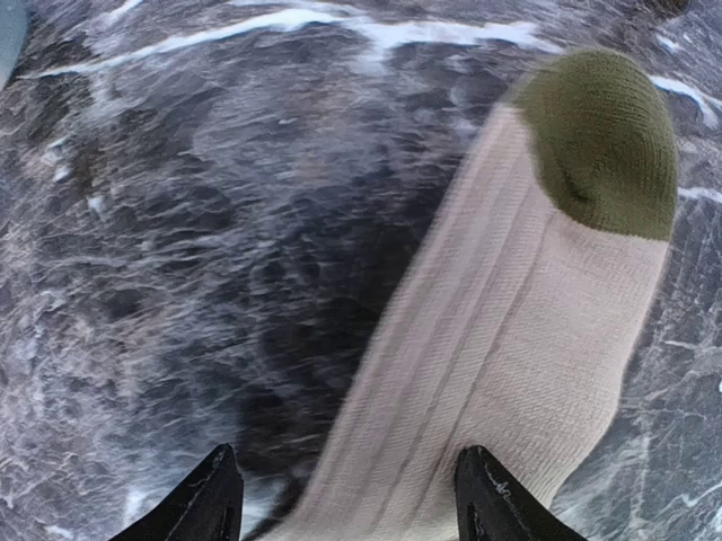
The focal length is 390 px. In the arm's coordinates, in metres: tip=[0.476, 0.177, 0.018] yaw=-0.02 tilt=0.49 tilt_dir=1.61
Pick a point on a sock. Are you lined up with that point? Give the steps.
Sock: pixel (502, 344)
Going straight down, the gripper lands at: (351, 463)
Error right in the picture ≈ 0.040 m
Error up in the picture ≈ 0.033 m
Picture right, in the arm's axes = (cos(yaw), sin(yaw)) = (cos(-0.02), sin(-0.02)) = (1.000, -0.020)
Picture up, in the arm's axes = (-sin(yaw), cos(yaw)) = (0.020, 1.000)
Move = error right · picture right + error up · picture up = 0.040 · (1.000, -0.020) + 0.033 · (0.020, 1.000) = (0.041, 0.032) m
Target = tip + move = (0.476, 0.177) + (0.041, 0.032) = (0.517, 0.209) m
Length of the move = √(0.041² + 0.032²) = 0.052 m
Lined up (within 0.02 m)? 0.052 ≥ 0.02, so no
